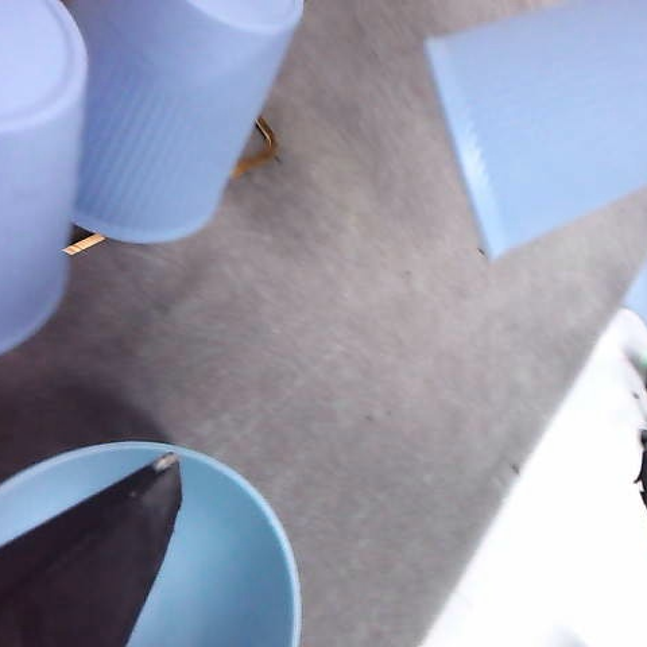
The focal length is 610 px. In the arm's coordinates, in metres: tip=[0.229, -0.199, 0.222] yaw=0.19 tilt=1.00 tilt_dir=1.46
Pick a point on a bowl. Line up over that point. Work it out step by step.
Bowl: at (225, 566)
Where the gripper would land: (240, 603)
Offset right in the picture: about -0.007 m
Offset up in the picture: about 0.015 m
Picture right, in the arm's axes = (cos(yaw), sin(yaw)) = (cos(0.19), sin(0.19)) = (0.982, 0.189)
Picture up, in the arm's axes = (-sin(yaw), cos(yaw)) = (-0.189, 0.982)
Move = offset right * picture right + offset up * picture up = -0.007 * (0.982, 0.189) + 0.015 * (-0.189, 0.982) = (-0.010, 0.013) m
New position = tip + move = (0.229, -0.199) + (-0.010, 0.013) = (0.219, -0.186) m
Length of the move = sqrt((-0.010)^2 + 0.013^2) = 0.016 m
Already lined up (within 0.02 m)? 0.016 < 0.02, so yes
